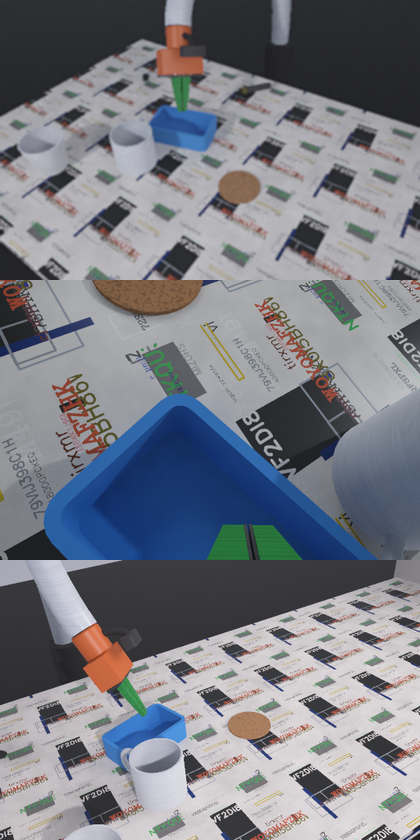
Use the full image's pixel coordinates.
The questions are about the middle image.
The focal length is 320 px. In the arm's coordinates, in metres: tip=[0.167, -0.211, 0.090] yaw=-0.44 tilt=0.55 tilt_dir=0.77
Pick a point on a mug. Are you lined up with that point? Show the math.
Mug: at (412, 479)
Where the gripper would land: (212, 540)
Gap right in the picture: about 0.084 m
Gap up in the picture: about 0.025 m
Picture right, in the arm's axes = (cos(yaw), sin(yaw)) = (cos(-0.44), sin(-0.44)) = (0.905, -0.426)
Picture up, in the arm's axes = (-sin(yaw), cos(yaw)) = (0.426, 0.905)
Move = gap right * picture right + gap up * picture up = 0.084 * (0.905, -0.426) + 0.025 * (0.426, 0.905) = (0.087, -0.013) m
Target = tip + move = (0.167, -0.211) + (0.087, -0.013) = (0.254, -0.224) m
Length of the move = sqrt(0.087^2 + (-0.013)^2) = 0.088 m
Lined up (within 0.02 m)? 0.088 >= 0.02, so no
